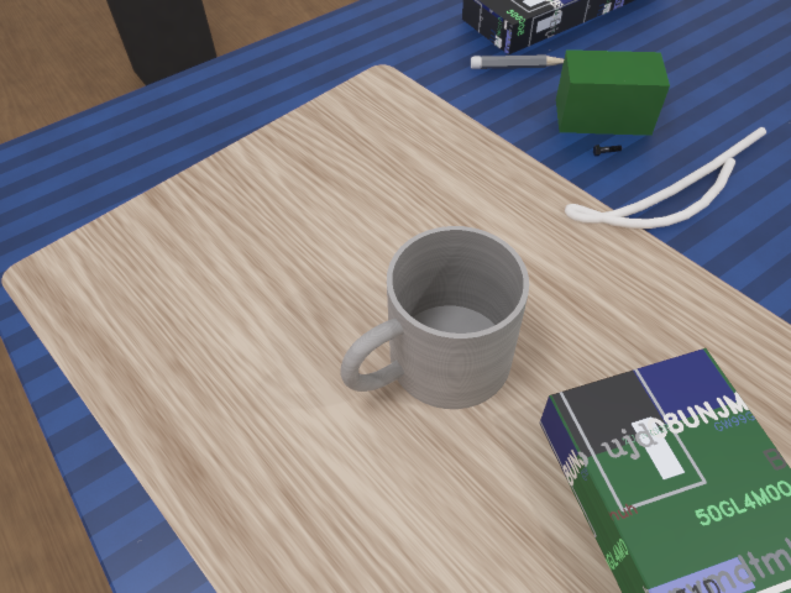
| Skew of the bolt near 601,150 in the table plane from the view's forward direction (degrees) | 84 |
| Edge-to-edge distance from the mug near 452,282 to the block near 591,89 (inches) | 7.6 |
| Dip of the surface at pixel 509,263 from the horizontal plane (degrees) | 89 |
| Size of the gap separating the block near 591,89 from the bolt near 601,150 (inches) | 0.7 |
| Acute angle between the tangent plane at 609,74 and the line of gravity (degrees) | 90 |
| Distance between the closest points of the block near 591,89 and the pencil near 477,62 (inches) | 1.6 |
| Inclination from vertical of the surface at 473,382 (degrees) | 0 |
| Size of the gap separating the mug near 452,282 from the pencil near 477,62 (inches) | 10.2 |
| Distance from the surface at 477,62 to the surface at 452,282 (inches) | 10.4 |
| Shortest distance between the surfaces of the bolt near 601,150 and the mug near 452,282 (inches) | 7.0 |
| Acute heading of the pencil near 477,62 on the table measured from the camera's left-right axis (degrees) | 0 |
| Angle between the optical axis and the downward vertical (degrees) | 36 |
